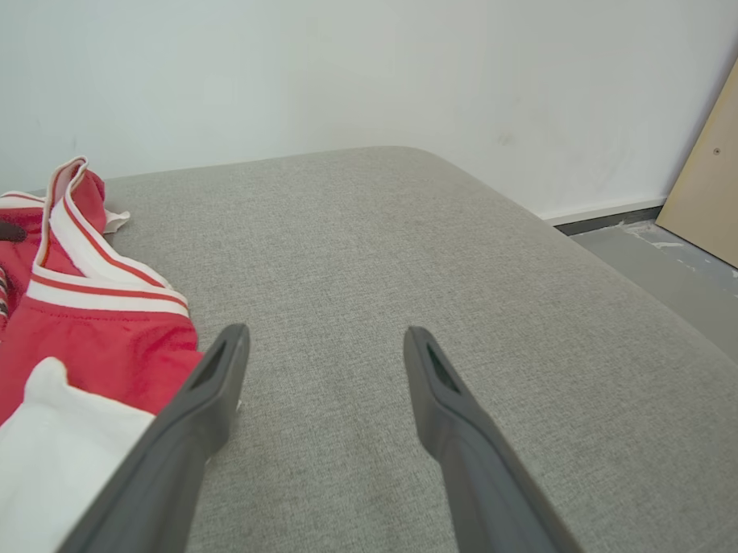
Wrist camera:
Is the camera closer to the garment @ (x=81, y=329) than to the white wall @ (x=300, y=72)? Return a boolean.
true
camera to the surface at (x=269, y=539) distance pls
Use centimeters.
15.1
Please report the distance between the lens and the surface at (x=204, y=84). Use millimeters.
537
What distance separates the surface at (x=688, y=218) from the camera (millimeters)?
1035
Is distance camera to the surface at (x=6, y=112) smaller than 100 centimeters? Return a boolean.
true
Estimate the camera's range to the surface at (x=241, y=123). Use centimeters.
58.7
